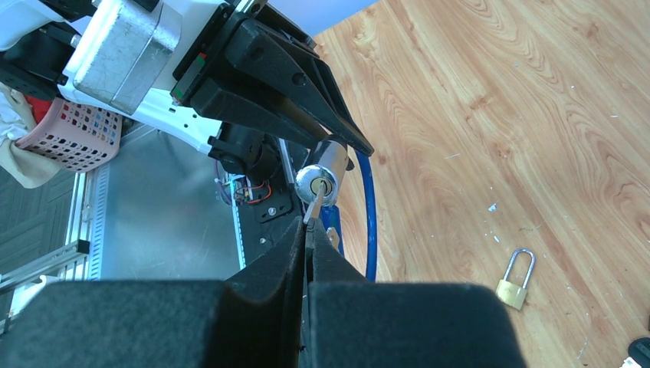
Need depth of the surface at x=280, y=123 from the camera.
211 millimeters
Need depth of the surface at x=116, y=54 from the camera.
122 millimeters
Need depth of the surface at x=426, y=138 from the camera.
513 millimeters
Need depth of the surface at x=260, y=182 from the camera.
580 millimeters
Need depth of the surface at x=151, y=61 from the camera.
127 millimeters
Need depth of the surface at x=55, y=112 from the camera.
671 millimeters
